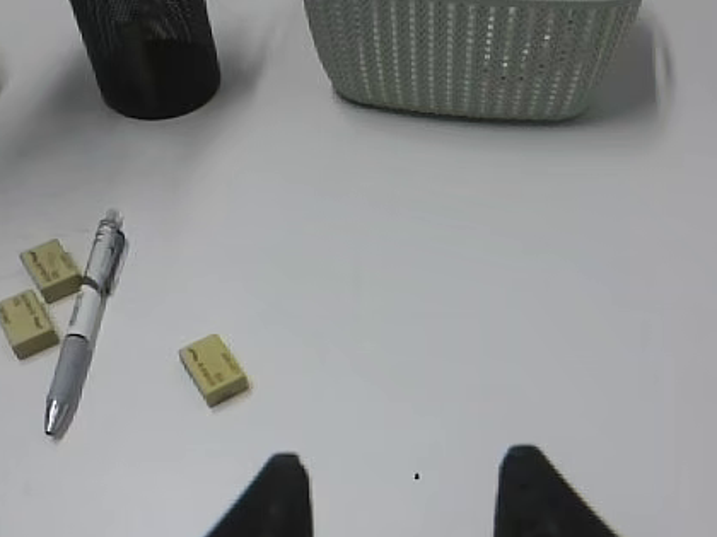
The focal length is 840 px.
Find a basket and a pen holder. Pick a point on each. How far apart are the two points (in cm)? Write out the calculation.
Basket: pixel (454, 41), depth ≈ 46.3 cm
Pen holder: pixel (144, 21), depth ≈ 47.5 cm
Offset across the image ≈ 17.5 cm
Depth offset = 47.5 - 46.3 = 1.2 cm
Total distance = √(offset across the image² + depth offset²) = √(17.5² + 1.2²) = 17.5 cm
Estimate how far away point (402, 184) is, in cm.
48.2
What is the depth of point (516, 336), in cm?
41.5
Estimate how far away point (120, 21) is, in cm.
47.2
